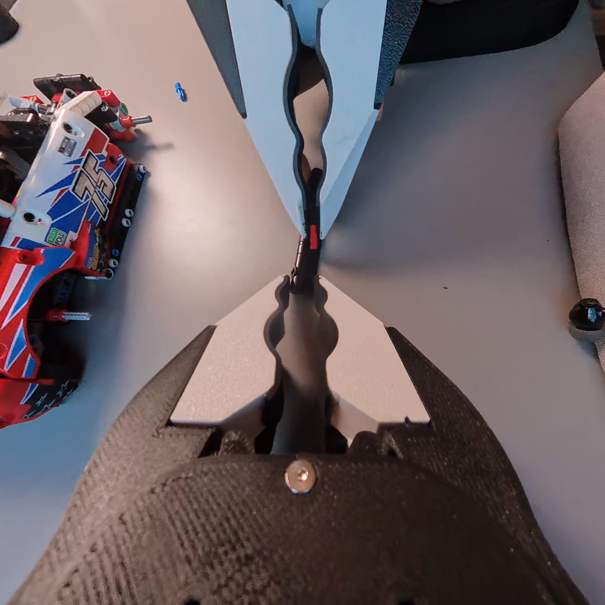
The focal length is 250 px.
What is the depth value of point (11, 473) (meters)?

0.143 meters.

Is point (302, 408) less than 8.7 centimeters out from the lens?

No.

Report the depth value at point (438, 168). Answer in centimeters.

17.1 centimeters.

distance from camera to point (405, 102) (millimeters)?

192 millimeters.

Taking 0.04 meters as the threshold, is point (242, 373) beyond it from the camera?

Yes.

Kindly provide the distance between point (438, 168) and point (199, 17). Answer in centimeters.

15.3 centimeters.

